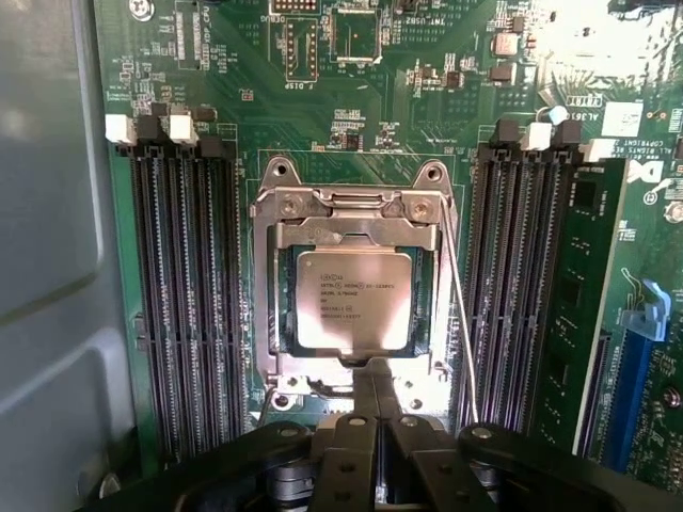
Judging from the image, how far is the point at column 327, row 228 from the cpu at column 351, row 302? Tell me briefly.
About 29 millimeters.
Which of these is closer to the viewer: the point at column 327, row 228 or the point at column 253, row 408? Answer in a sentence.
The point at column 327, row 228 is in front.
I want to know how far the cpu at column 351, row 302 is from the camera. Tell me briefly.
Maybe 158 millimeters.
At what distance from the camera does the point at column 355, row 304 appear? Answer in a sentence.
I'd estimate 158 millimeters.
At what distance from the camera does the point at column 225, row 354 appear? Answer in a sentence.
I'd estimate 170 millimeters.
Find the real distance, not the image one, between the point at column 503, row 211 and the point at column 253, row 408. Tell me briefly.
Looks like 128 millimeters.
